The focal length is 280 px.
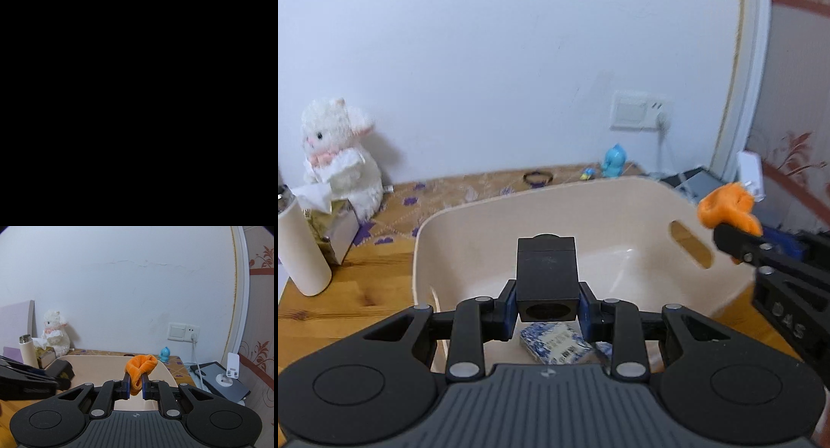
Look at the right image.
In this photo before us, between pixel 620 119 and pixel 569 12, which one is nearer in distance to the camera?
pixel 569 12

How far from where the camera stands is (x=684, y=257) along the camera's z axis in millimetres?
324

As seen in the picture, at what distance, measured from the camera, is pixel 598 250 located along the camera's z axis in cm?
38.9

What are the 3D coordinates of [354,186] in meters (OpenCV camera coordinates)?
(-0.336, -0.061, 0.391)

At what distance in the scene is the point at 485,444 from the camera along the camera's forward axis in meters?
0.038

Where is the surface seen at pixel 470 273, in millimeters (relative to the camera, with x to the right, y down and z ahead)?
(-98, 58, 322)

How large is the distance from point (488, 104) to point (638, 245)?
376mm

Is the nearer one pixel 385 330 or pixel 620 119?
pixel 385 330

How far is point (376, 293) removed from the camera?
31.2cm

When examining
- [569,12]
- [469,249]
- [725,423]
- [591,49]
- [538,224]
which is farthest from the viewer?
[591,49]

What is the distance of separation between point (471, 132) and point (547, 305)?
1.574ft

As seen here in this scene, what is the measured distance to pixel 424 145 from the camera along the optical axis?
0.510m

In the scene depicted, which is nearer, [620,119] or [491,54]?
[491,54]

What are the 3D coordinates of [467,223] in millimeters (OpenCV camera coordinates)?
(-89, -1, 285)

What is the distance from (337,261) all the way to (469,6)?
1.558ft

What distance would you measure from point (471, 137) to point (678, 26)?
0.541 metres

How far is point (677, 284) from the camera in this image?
0.336m

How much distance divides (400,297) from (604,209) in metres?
0.283

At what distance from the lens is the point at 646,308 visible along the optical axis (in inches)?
12.89

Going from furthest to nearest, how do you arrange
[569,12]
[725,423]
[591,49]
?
[591,49]
[569,12]
[725,423]

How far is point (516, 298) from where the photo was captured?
0.130m

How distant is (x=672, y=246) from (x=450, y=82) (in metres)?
0.462

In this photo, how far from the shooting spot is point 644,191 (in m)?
0.353
